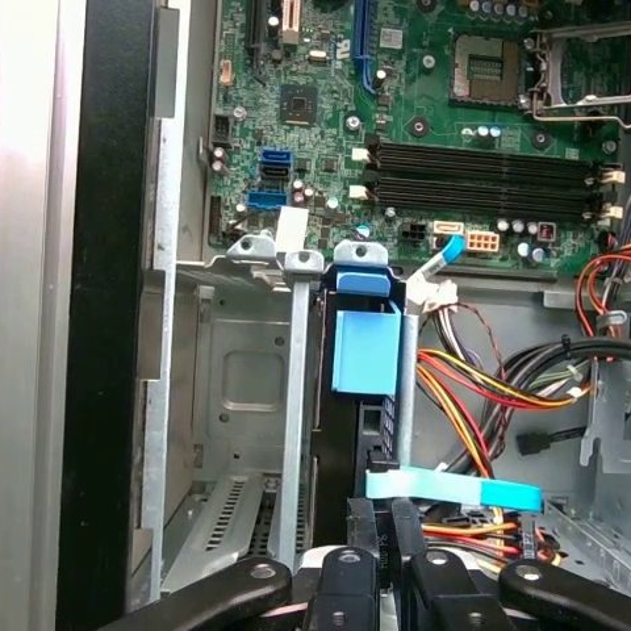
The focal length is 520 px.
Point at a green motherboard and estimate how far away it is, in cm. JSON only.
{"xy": [444, 71], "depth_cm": 30.8}
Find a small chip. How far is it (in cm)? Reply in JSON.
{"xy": [389, 36], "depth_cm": 30.6}
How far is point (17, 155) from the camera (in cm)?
30.9
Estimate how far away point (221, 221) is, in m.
0.299
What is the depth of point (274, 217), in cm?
29.9
